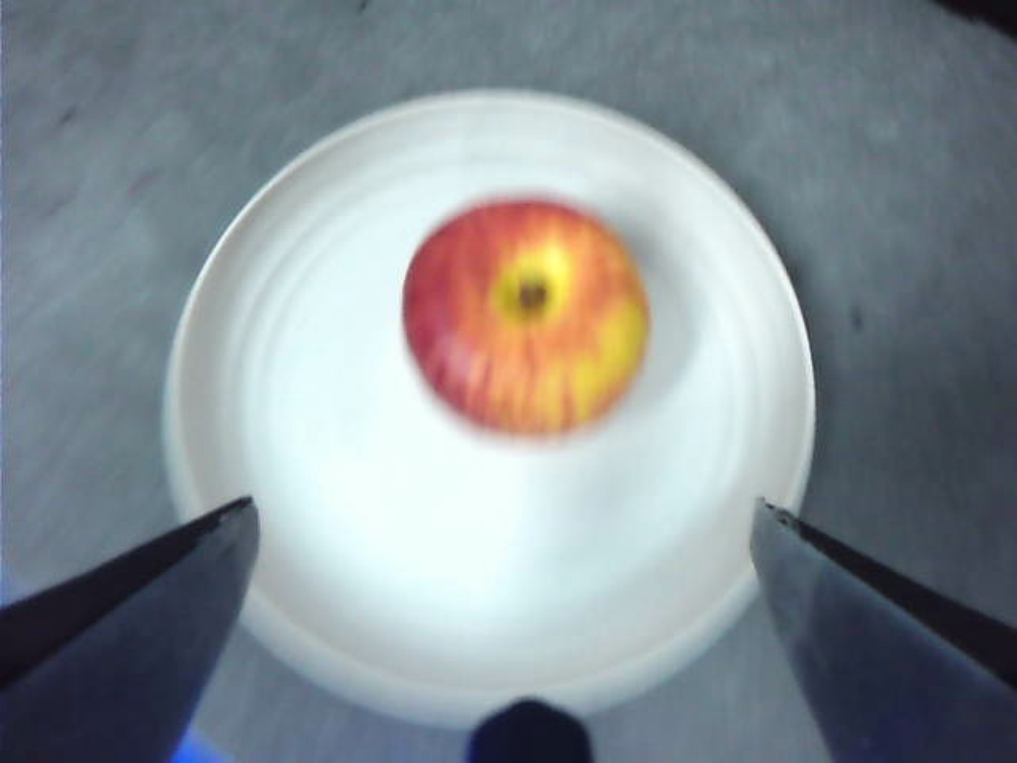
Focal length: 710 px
Across, is the apple bigger than 4.2 centimetres?

yes

Does the plate surpass 50 centimetres in width?

no

Tell me the distance between the camera and the plate. Round it.

approx. 24 centimetres

Distance of the apple from the lens? Round it.

approx. 18 centimetres

